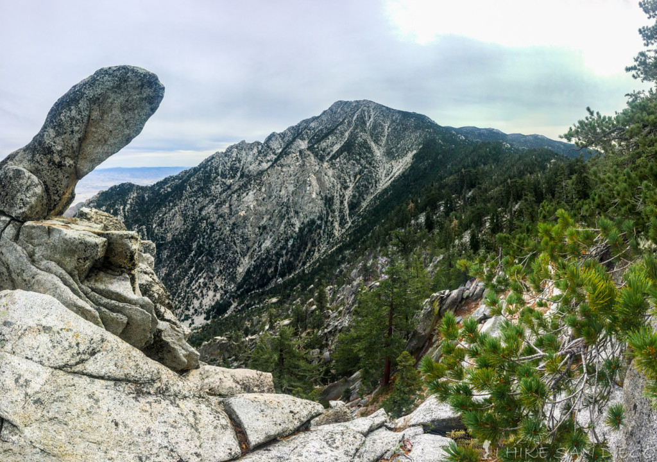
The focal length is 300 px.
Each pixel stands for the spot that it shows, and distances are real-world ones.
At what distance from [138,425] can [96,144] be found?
10.9 metres

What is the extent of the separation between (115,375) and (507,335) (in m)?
8.02

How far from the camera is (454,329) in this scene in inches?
205

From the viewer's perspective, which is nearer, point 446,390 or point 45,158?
point 446,390

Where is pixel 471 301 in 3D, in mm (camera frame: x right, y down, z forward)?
(11674, 5798, 24234)

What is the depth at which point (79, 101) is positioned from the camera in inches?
441

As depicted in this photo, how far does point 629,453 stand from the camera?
4.30 metres

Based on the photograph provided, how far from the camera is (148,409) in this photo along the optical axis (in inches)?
257

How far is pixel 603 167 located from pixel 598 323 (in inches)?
518

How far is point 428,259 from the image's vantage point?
5353 cm

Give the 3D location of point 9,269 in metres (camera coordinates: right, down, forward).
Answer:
(-9.49, 1.15, 8.81)

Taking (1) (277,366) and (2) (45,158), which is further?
(1) (277,366)

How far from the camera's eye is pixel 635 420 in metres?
4.42

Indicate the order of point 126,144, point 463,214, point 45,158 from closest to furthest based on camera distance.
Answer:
point 45,158 < point 126,144 < point 463,214

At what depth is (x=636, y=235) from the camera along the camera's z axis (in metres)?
5.92

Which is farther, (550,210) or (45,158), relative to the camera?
(550,210)

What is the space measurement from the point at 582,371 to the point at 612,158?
39.7 ft

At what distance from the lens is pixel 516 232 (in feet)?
41.6

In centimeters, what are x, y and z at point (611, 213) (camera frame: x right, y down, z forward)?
(725, -45, 759)

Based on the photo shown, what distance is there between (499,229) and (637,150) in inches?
1281

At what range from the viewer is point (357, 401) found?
82.0 feet

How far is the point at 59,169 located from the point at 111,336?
7.66 m

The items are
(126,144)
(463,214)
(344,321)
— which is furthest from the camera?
(463,214)
